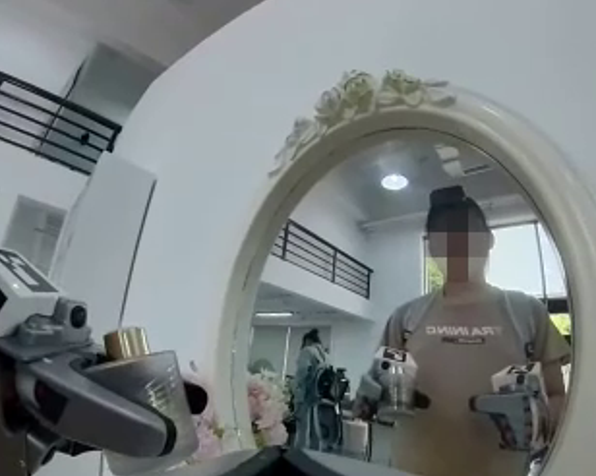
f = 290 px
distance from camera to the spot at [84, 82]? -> 3274 millimetres.
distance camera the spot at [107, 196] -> 1045 millimetres.
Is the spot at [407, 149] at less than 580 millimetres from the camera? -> Yes.
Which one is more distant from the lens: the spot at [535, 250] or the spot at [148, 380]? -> The spot at [535, 250].
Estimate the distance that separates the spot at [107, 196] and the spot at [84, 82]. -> 3592 millimetres.
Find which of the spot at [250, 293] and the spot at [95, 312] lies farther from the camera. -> The spot at [95, 312].
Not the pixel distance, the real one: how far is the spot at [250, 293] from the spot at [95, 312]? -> 808 millimetres.
